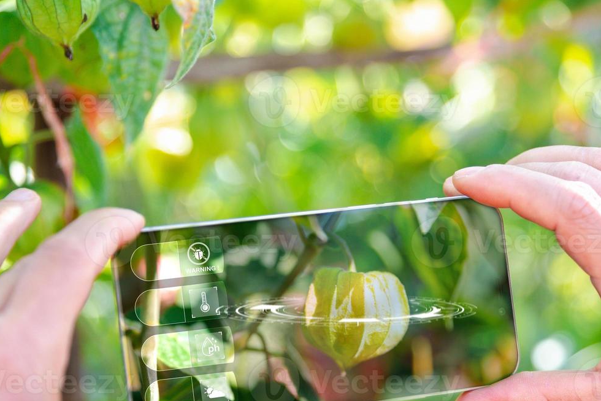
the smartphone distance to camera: 0.30 m
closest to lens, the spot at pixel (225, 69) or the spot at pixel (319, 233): the spot at pixel (319, 233)
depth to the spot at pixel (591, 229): 0.27 m
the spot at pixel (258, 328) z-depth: 0.30 m
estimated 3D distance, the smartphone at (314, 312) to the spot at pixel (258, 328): 0.02 m
